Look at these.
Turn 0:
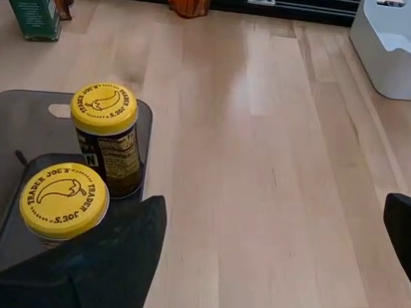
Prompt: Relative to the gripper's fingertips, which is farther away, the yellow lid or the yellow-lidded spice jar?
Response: yellow-lidded spice jar

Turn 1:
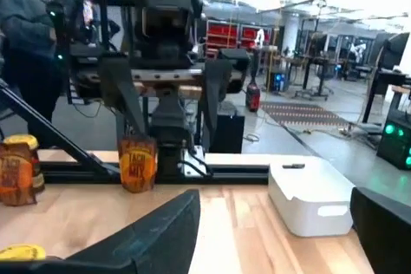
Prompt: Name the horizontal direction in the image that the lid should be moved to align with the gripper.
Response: right

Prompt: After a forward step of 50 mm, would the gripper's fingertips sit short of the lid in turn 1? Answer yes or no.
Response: Yes.

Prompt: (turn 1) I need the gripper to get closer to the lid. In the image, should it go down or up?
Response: down

